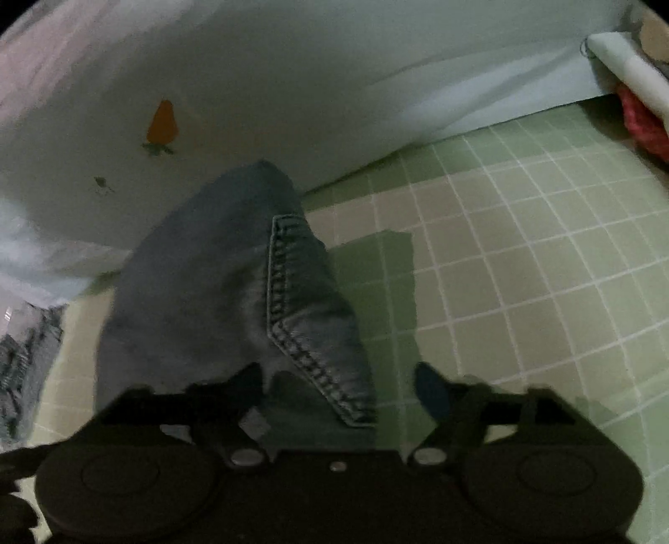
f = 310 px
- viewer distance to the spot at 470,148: 28 centimeters.
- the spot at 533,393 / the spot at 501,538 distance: 6 centimeters.
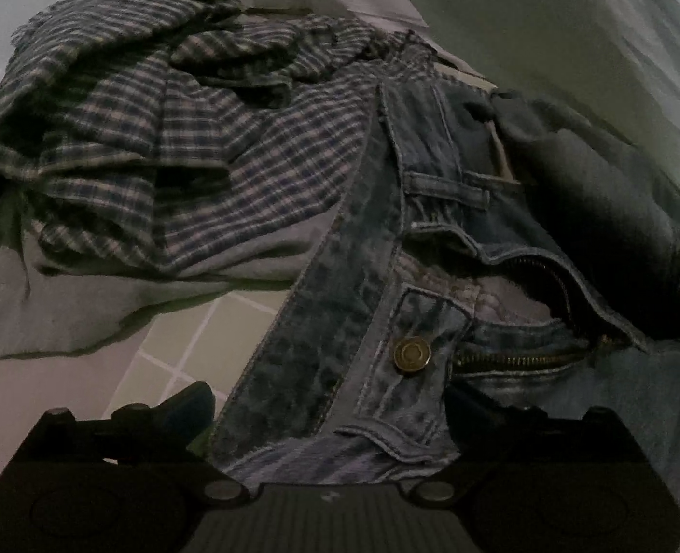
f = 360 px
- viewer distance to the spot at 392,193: 19 centimeters.
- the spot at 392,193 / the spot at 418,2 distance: 27 centimeters.
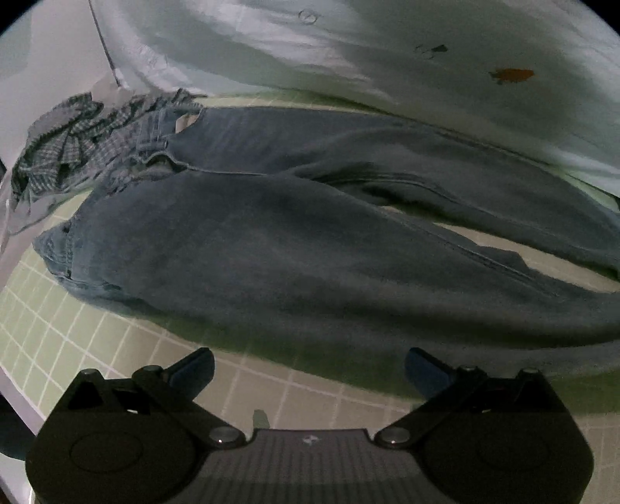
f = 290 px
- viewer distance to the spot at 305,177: 29 centimeters.
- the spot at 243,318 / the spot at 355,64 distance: 44 centimeters.
